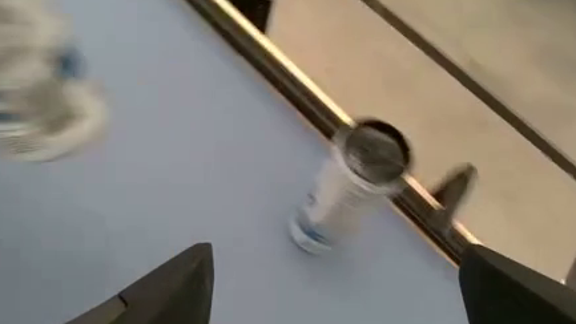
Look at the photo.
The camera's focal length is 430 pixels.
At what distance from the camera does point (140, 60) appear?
About 49.4 cm from the camera.
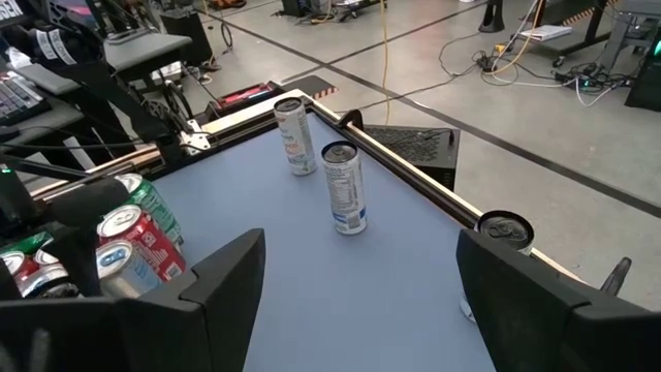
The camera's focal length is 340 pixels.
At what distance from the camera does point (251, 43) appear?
About 442.2 cm from the camera.
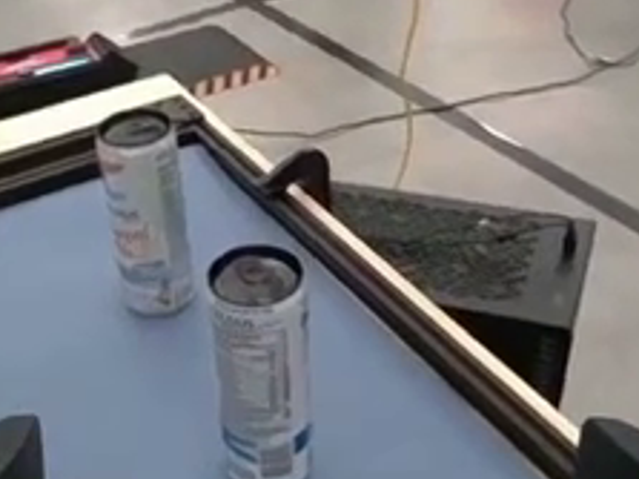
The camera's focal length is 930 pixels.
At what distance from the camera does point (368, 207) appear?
About 135.1 cm from the camera.
